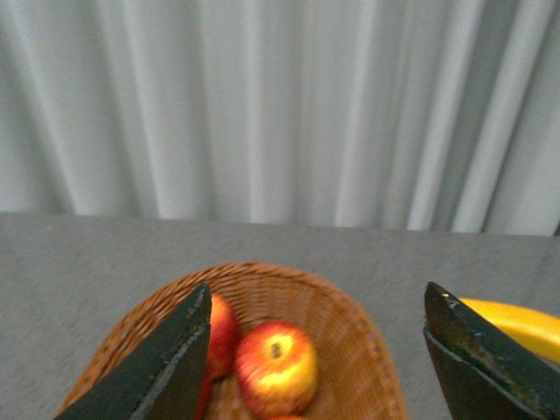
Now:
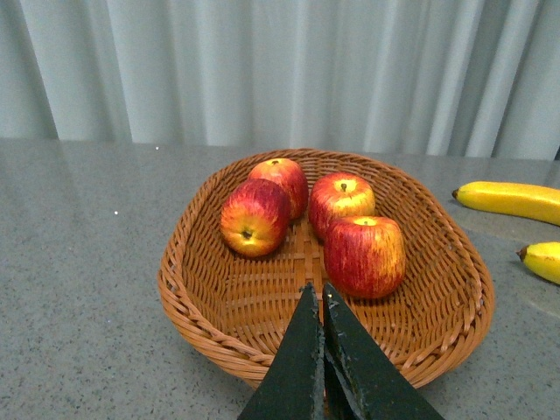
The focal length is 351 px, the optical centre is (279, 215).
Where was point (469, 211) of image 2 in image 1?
hidden
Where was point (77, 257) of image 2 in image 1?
out of view
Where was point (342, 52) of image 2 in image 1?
[307, 119]
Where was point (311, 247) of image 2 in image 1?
[240, 418]
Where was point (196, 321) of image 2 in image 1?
out of view
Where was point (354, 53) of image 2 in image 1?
[321, 121]
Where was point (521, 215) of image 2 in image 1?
hidden
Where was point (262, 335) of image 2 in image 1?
out of view
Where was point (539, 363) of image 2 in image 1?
out of view
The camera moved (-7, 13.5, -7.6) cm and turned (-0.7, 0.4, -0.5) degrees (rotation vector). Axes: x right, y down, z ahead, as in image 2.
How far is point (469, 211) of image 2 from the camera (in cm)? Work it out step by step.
Same point in image 1: hidden, so can't triangulate
Estimated depth ≈ 46.2 cm
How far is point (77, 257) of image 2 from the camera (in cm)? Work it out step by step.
Same point in image 1: out of view, so can't triangulate
Estimated depth ≈ 35.8 cm
